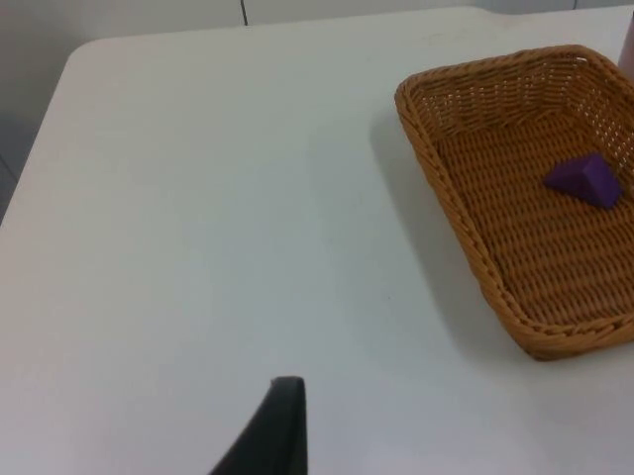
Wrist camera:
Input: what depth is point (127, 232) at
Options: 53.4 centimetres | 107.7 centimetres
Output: 53.4 centimetres
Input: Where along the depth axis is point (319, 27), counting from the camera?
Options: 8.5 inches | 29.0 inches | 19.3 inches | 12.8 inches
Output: 29.0 inches
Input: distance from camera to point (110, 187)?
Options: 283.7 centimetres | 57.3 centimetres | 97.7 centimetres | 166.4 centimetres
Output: 57.3 centimetres
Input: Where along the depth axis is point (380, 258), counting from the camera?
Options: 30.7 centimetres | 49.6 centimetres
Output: 49.6 centimetres
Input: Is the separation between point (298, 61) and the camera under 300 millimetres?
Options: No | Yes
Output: No
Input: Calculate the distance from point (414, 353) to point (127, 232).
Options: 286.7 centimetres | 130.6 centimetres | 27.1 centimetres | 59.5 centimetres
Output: 27.1 centimetres
